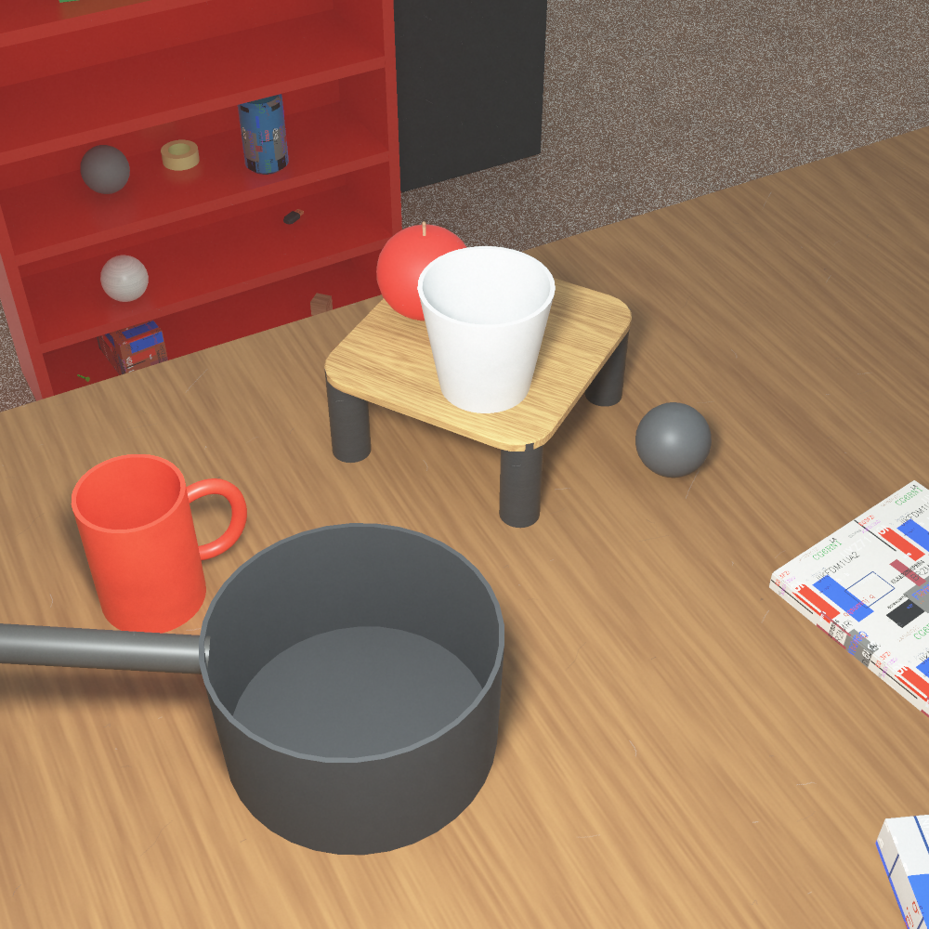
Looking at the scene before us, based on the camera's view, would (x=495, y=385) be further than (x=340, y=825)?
Yes

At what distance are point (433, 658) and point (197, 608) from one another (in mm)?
161

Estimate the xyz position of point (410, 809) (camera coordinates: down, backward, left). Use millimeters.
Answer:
(188, -723, 30)

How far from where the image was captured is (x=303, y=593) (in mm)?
823

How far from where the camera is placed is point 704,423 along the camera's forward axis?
37.02 inches

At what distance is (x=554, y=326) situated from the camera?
0.963m

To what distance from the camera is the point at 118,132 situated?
171.4 centimetres

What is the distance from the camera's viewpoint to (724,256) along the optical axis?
1166mm

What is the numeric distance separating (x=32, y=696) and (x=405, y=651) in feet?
0.766

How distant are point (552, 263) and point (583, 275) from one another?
0.032 metres

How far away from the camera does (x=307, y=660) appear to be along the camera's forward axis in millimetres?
839

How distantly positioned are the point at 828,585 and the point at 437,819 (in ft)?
1.010

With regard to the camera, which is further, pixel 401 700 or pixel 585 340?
pixel 585 340

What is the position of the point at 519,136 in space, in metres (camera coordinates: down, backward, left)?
(-0.615, -2.483, -0.104)

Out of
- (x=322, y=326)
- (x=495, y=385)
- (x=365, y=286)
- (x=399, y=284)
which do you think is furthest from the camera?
(x=365, y=286)

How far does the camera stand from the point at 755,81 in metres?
2.747

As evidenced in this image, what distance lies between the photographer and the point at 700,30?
291.6 centimetres

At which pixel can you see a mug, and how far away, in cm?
(156, 554), 81.3 cm

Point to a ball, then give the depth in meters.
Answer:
(673, 439), 0.927 meters
